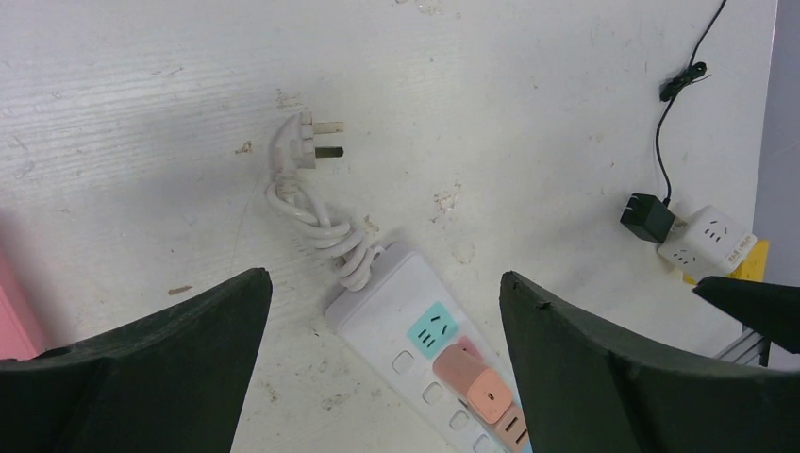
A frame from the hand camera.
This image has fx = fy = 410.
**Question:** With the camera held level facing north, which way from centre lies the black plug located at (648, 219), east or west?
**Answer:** east

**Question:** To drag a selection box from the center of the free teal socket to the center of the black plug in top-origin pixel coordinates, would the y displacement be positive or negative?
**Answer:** negative

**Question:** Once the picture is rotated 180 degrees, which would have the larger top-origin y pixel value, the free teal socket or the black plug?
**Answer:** the black plug

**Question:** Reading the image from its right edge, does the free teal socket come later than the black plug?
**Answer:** yes

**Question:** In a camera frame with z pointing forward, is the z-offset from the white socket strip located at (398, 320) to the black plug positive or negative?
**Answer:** positive

